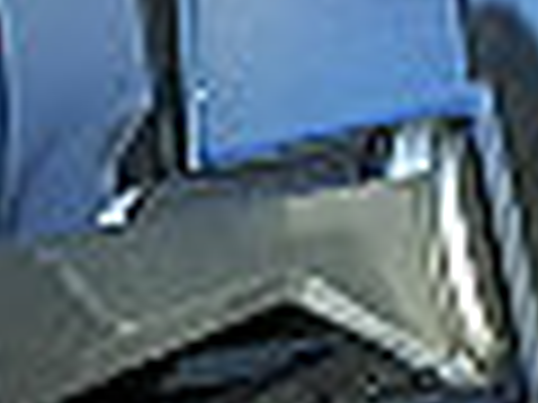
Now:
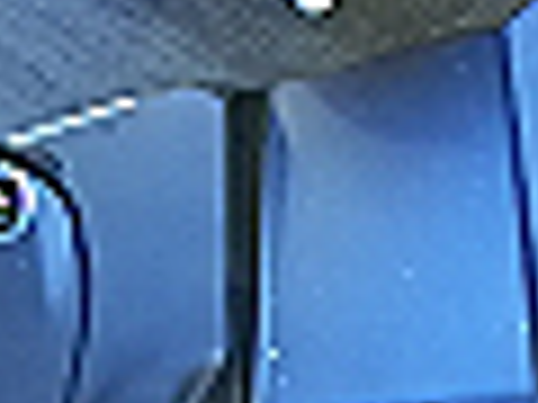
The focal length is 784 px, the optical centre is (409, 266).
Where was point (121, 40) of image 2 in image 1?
out of view
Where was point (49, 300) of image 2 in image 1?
out of view
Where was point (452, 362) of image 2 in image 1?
[386, 78]
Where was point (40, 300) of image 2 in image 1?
out of view
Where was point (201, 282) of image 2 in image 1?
[116, 26]
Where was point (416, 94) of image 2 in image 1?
out of view
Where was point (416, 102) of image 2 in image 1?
out of view
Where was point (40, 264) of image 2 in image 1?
out of view
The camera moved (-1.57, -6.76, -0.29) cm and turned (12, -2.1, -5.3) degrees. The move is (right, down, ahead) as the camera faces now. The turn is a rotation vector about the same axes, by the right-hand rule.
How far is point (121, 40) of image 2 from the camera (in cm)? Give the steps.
In image 1: out of view, so can't triangulate
Estimated depth ~ 87.1 cm
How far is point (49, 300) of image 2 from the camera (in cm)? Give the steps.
In image 1: out of view, so can't triangulate
Estimated depth ~ 53.0 cm
